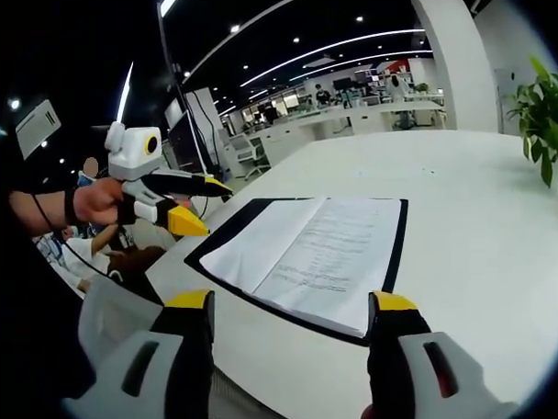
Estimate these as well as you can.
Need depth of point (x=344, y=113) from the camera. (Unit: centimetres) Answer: 241.6
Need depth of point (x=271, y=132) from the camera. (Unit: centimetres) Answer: 297.1
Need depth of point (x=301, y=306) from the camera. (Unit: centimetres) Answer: 23.8
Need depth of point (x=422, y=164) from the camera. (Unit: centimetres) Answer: 47.0
